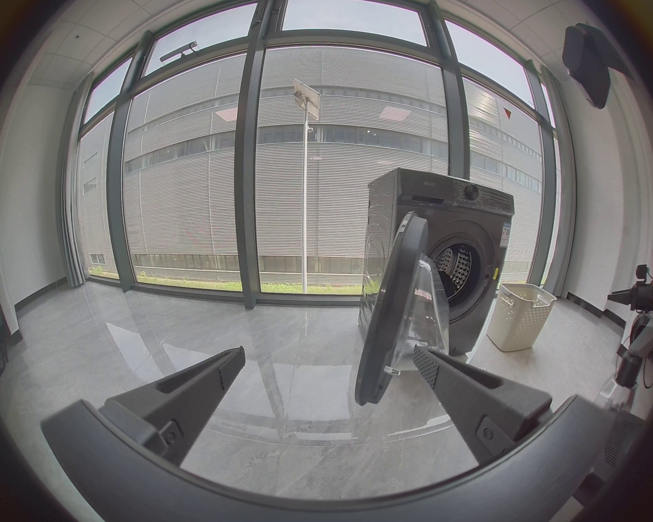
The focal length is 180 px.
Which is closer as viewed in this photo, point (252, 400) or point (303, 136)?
point (252, 400)

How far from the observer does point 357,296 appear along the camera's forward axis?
133.3 centimetres

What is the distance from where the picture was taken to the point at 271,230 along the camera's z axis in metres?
1.204

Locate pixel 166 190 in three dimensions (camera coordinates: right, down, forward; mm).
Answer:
(-1261, -555, 1063)

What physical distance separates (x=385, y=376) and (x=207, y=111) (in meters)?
1.719

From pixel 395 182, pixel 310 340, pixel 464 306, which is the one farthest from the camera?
pixel 310 340

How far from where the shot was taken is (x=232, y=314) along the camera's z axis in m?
1.122

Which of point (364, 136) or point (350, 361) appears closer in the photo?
point (350, 361)

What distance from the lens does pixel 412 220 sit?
29.0 centimetres

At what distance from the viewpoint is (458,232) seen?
56.6cm

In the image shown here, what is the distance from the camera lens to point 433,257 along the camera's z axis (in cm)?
59.1

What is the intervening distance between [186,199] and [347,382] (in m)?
1.568

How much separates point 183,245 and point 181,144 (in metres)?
0.794

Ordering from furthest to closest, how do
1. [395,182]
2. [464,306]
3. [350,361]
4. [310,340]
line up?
[310,340] > [350,361] > [464,306] > [395,182]

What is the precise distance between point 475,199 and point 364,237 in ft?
2.512

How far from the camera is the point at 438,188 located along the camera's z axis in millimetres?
510

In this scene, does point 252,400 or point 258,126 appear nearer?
point 252,400

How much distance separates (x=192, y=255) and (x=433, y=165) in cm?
196.4

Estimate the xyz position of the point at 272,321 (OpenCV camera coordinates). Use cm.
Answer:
(-34.2, 38.6, 109.3)

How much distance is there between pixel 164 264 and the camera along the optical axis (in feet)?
4.068

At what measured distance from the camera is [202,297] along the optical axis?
4.149 ft

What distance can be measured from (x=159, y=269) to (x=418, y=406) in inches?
81.05

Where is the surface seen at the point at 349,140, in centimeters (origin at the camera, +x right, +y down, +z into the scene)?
(15.2, -79.3, 104.0)
